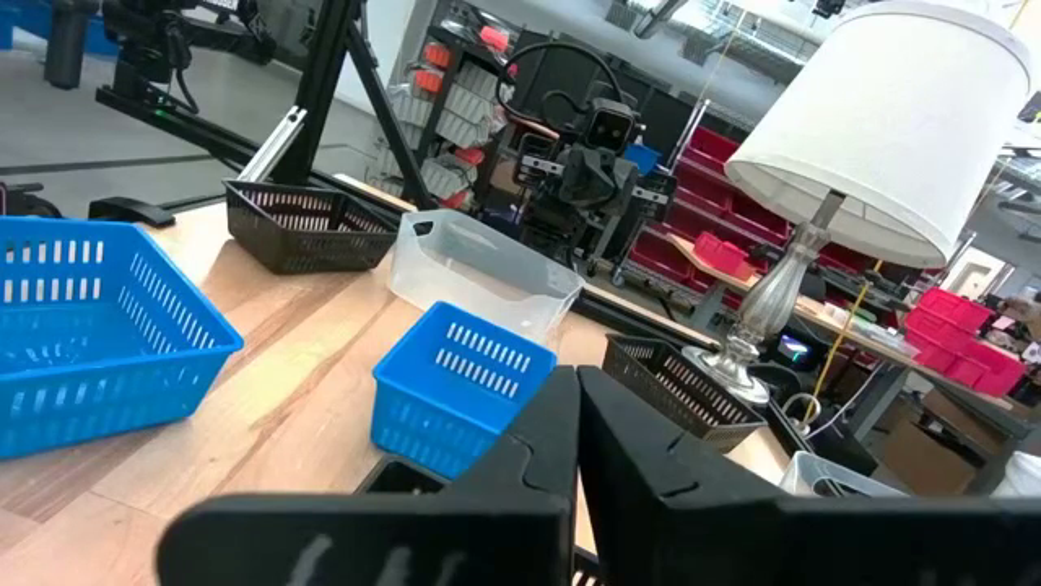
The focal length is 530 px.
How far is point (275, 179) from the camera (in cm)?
72.0
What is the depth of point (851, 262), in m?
3.321
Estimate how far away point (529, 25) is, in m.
4.551
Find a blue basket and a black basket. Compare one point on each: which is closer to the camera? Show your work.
Blue basket: at (117, 341), depth ≈ 32.7 cm
Black basket: at (706, 401), depth ≈ 56.9 cm
Comparison: 32.7 < 56.9
Closer: blue basket
